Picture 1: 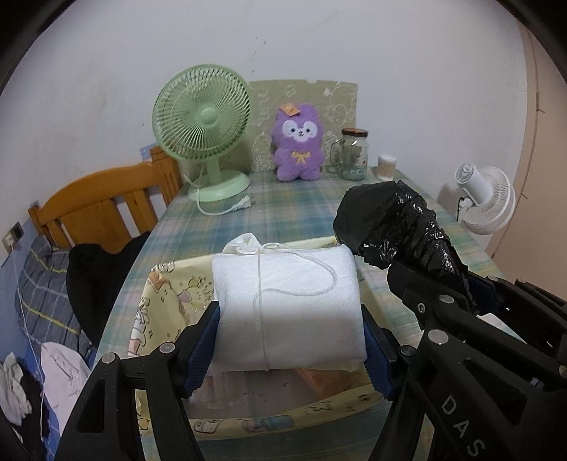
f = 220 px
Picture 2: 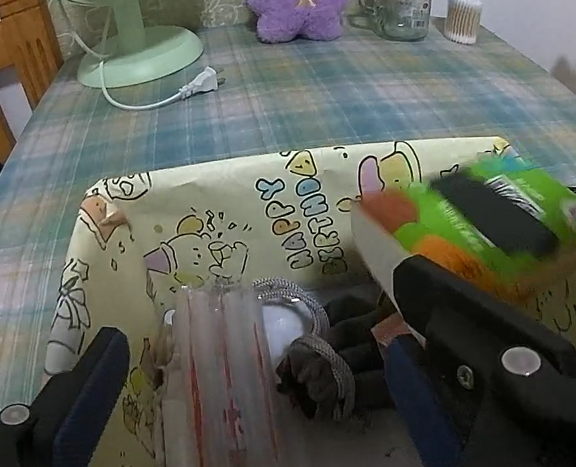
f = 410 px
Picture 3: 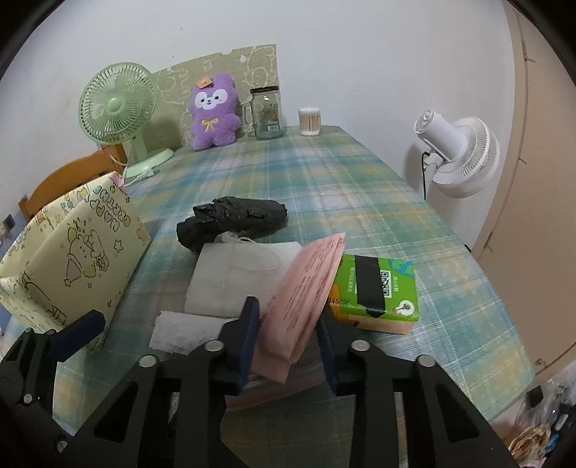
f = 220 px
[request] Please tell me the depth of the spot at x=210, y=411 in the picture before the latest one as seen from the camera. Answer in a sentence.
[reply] Seen from the camera, the spot at x=210, y=411 in the picture before the latest one lies at a depth of 0.145 m.
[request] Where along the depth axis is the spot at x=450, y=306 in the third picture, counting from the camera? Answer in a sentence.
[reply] From the lens, the spot at x=450, y=306 in the third picture is about 0.136 m away.
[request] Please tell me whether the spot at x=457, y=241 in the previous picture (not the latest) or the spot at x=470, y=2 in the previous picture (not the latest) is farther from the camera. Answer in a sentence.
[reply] Comparing the spot at x=457, y=241 in the previous picture (not the latest) with the spot at x=470, y=2 in the previous picture (not the latest), the object at greater depth is the spot at x=470, y=2 in the previous picture (not the latest).
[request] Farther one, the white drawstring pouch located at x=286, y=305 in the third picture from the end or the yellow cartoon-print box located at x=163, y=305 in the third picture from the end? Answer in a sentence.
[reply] In terms of distance to the camera, between the white drawstring pouch located at x=286, y=305 in the third picture from the end and the yellow cartoon-print box located at x=163, y=305 in the third picture from the end the larger belongs to the yellow cartoon-print box.
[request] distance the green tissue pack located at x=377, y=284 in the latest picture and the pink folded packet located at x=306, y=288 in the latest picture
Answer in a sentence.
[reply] distance from the green tissue pack located at x=377, y=284 in the latest picture to the pink folded packet located at x=306, y=288 in the latest picture is roughly 0.054 m
